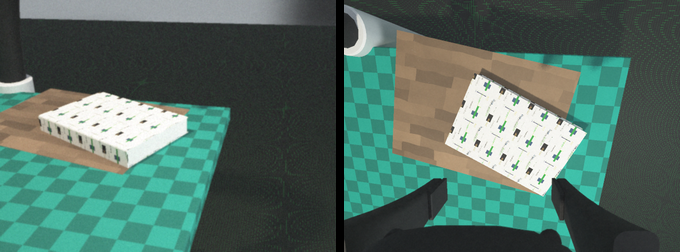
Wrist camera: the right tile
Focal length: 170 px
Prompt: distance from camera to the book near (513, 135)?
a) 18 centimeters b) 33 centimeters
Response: b

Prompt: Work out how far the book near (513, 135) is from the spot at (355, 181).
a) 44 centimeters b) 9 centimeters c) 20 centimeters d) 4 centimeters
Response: a

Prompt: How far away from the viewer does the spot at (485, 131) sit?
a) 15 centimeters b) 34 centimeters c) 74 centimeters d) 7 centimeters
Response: b

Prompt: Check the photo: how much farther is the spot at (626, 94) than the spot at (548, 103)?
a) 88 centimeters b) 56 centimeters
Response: b

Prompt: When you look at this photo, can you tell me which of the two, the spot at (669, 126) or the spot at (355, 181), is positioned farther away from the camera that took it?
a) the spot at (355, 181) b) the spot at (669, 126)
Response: b

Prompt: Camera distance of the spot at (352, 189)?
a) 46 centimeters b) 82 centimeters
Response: a

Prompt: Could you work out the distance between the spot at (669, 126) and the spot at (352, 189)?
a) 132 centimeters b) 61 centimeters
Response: a

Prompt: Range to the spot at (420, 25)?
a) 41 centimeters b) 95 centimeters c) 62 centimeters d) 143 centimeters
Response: b

